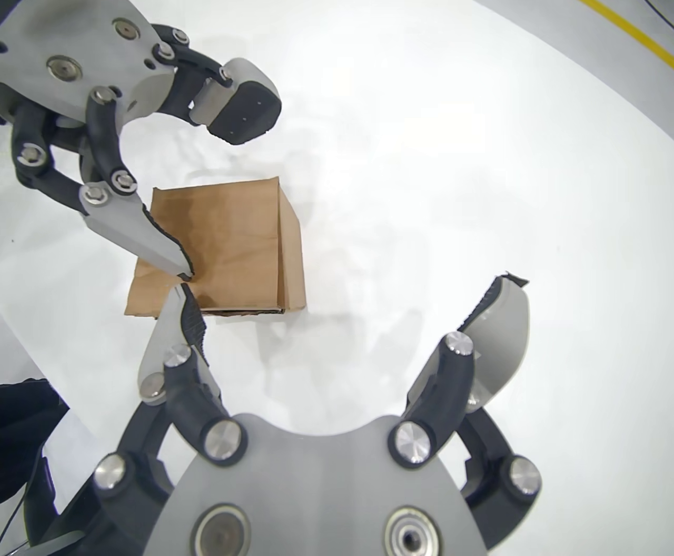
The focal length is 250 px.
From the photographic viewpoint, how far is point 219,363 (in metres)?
0.234

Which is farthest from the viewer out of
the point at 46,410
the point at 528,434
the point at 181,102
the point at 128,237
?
the point at 46,410

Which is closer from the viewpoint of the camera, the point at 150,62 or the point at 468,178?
the point at 150,62

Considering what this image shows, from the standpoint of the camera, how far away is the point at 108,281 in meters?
0.249

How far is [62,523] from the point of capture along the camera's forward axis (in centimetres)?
44.7

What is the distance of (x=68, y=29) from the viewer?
0.286 feet

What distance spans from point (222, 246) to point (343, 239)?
11.7 centimetres

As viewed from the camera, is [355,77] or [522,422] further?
[355,77]

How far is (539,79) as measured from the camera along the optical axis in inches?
8.93

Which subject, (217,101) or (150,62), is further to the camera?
(217,101)

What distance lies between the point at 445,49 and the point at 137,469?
378mm

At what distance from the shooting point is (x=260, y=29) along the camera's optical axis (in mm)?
262

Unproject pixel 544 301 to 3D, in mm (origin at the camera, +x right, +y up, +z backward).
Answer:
(198, -23, -211)

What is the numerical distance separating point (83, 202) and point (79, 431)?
634 mm

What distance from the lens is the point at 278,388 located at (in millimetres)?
227

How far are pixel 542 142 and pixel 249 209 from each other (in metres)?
0.282

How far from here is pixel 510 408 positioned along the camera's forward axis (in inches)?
8.08

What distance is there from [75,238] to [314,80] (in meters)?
0.297

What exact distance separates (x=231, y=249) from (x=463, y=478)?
0.261m

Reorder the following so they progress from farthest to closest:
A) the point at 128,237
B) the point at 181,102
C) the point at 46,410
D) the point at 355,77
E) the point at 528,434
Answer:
1. the point at 46,410
2. the point at 355,77
3. the point at 528,434
4. the point at 181,102
5. the point at 128,237

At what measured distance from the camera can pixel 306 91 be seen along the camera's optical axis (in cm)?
25.0

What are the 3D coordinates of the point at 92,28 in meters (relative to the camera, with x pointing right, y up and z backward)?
(-0.096, 0.105, -0.094)

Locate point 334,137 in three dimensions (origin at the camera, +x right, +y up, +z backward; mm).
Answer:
(12, 134, -244)
